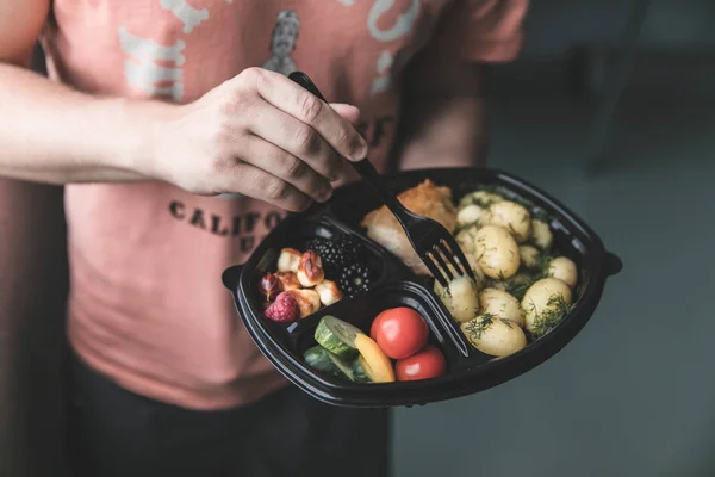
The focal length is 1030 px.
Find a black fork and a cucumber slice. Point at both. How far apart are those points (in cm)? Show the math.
Black fork: at (410, 222), depth ≈ 67.5 cm
Cucumber slice: at (334, 365), depth ≈ 62.5 cm
Difference across the image ≈ 10.0 cm
Depth difference = 67.5 - 62.5 = 5.0 cm
Distance = sqrt(difference across the image^2 + depth difference^2) = sqrt(10.0^2 + 5.0^2) = 11.2 cm
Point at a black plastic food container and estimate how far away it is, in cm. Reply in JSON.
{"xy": [412, 293], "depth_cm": 68.3}
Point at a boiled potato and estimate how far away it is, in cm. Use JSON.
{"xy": [493, 335], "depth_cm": 63.7}
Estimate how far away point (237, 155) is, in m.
0.619
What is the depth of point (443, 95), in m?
0.884
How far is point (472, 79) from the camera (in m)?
0.881
